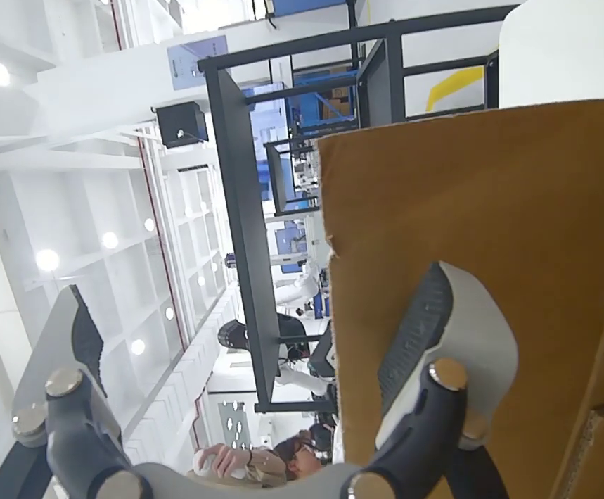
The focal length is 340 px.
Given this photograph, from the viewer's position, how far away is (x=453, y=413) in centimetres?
7.1

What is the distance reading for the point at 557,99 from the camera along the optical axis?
0.380 meters

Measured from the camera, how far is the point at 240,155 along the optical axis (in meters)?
0.762

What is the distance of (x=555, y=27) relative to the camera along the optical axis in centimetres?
35.6

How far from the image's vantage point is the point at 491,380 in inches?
3.11

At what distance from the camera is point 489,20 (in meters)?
0.612
